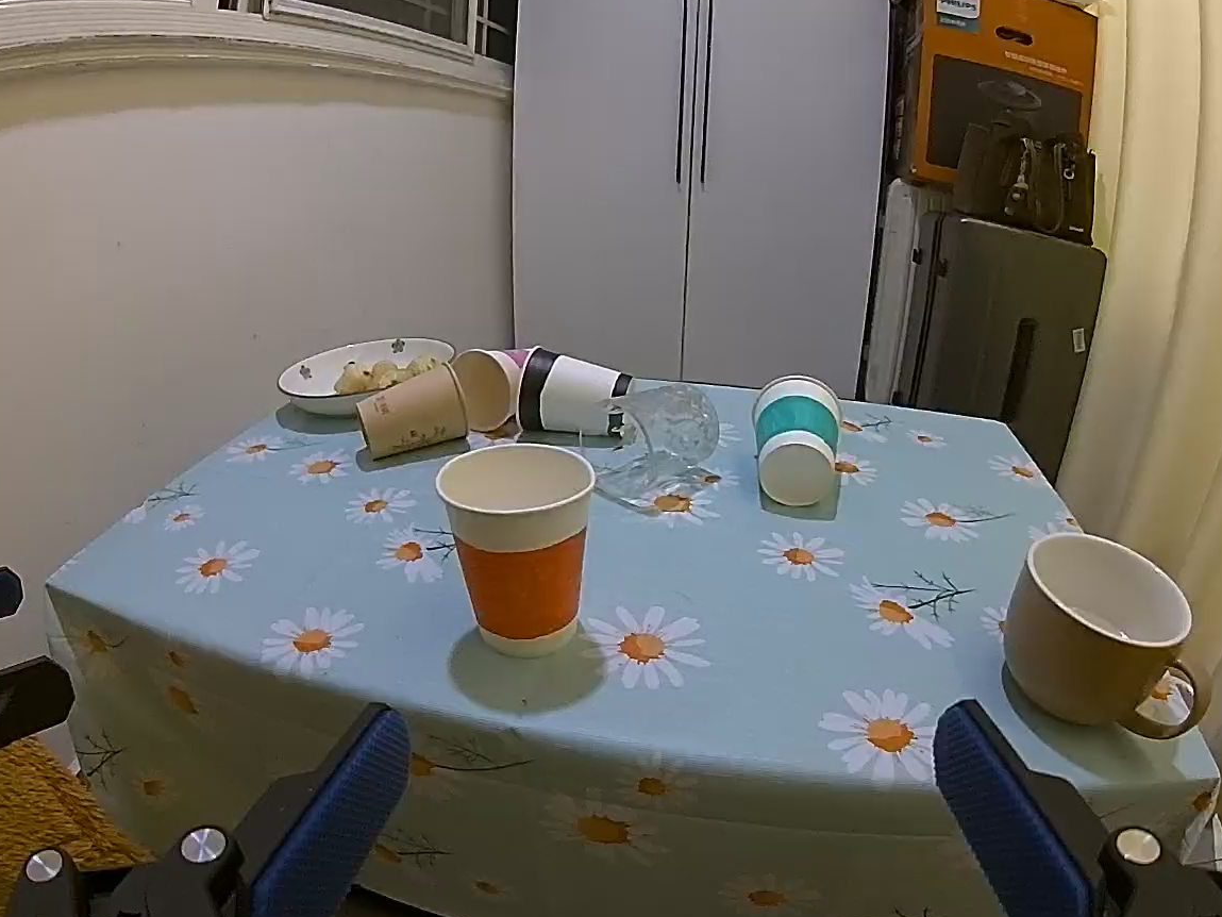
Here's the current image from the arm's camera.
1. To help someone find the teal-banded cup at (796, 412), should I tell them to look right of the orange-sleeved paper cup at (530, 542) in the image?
yes
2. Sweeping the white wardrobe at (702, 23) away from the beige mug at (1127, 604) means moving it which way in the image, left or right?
left
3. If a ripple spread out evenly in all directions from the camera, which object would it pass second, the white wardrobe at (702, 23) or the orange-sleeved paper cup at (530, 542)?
the white wardrobe
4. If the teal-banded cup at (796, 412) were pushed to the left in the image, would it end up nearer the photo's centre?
yes
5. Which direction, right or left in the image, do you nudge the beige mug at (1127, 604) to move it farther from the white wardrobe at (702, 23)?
right
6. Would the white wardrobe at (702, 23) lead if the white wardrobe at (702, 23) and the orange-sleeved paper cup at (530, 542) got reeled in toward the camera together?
no
